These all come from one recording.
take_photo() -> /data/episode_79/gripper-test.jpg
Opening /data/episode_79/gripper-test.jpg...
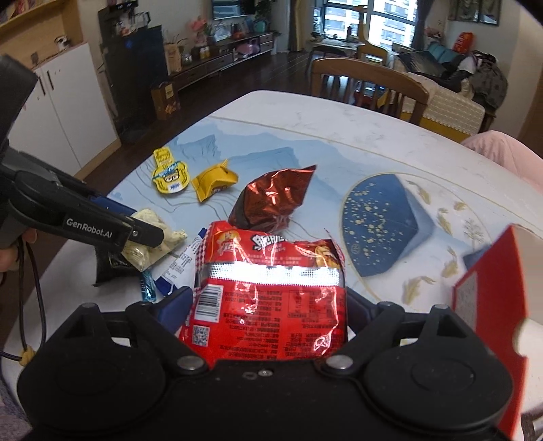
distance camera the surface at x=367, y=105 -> approximately 2001mm
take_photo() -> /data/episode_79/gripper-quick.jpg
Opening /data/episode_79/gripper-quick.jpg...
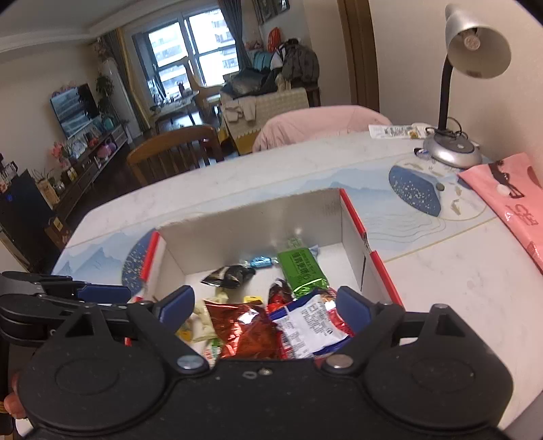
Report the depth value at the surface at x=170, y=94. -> approximately 4000mm
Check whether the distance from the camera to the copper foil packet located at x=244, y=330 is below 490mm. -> yep
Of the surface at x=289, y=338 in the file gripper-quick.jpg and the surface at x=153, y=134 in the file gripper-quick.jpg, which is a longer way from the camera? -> the surface at x=153, y=134 in the file gripper-quick.jpg
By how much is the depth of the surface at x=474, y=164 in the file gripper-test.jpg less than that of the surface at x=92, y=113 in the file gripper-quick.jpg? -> 2752mm
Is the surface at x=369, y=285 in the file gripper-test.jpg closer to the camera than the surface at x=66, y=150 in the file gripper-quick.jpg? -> yep
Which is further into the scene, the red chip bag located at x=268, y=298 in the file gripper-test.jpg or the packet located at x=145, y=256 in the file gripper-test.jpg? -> the packet
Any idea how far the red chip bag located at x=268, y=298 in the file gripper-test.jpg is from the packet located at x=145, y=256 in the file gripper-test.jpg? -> approximately 138mm
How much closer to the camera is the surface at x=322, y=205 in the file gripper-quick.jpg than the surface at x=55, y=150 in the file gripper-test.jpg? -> 867mm
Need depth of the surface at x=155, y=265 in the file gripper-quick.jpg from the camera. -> approximately 315mm
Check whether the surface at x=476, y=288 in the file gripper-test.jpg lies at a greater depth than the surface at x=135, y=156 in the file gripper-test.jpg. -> nope
